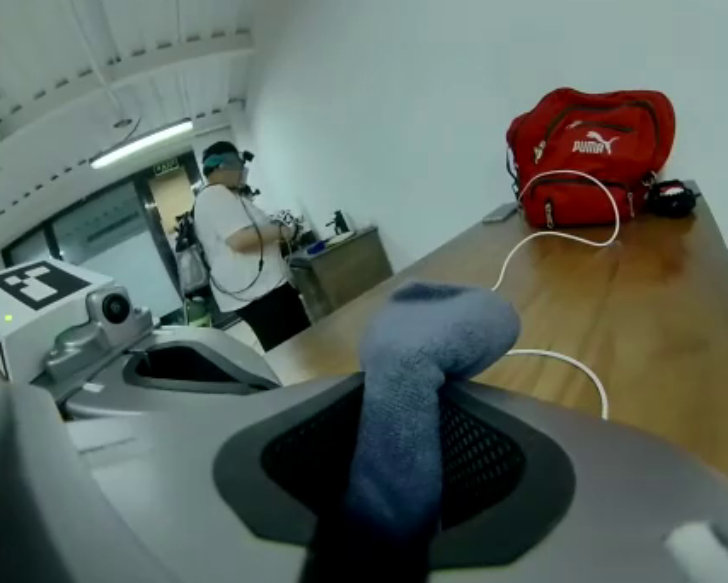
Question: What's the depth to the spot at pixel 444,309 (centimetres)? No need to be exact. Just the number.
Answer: 10

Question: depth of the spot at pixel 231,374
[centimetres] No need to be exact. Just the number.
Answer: 12

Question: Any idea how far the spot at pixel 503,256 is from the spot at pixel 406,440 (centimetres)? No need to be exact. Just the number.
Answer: 46

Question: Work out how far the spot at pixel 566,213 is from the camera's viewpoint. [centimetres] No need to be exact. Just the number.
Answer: 39

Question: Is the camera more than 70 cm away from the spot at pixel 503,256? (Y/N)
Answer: N.

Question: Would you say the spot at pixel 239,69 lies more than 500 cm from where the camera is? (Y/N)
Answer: N.

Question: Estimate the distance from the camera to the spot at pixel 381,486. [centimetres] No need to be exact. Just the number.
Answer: 8

